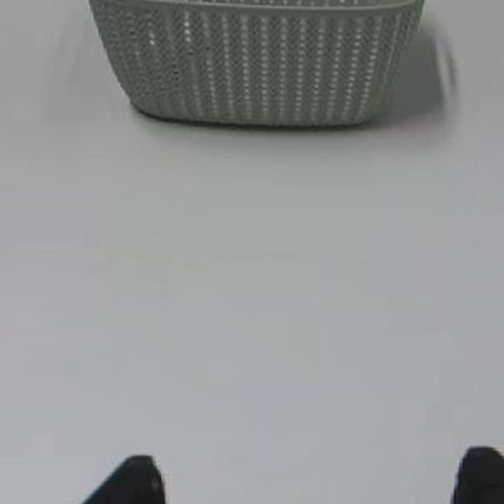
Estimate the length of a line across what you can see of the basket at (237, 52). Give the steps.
True size ≈ 17.1 cm
Edges: (107, 52), (403, 52)
Apparent size = 403 − 107 = 296 px
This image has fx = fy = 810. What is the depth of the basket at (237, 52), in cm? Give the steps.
Distance from the camera = focal length × true size ÷ apparent size = 810 × 17.1 ÷ 296 = 46.8 cm
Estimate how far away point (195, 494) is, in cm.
35.6
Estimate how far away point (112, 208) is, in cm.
46.4
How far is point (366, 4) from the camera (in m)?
0.543
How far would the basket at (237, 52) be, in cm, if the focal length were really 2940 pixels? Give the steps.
Distance from the camera = focal length × true size ÷ apparent size = 2940 × 17.1 ÷ 296 = 169.8 cm
